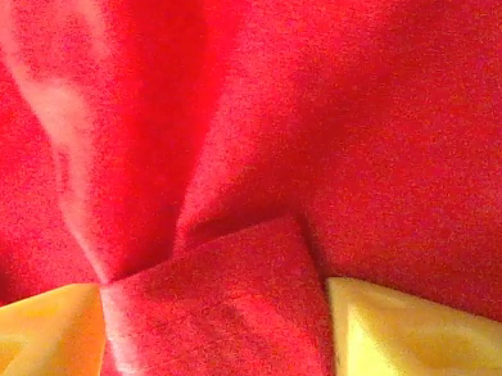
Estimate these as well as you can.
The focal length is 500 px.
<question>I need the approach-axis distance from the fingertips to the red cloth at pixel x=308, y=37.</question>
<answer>0.01 m</answer>
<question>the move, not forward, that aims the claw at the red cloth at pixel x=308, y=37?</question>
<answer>Right: 0.02 m, up: 0.05 m</answer>
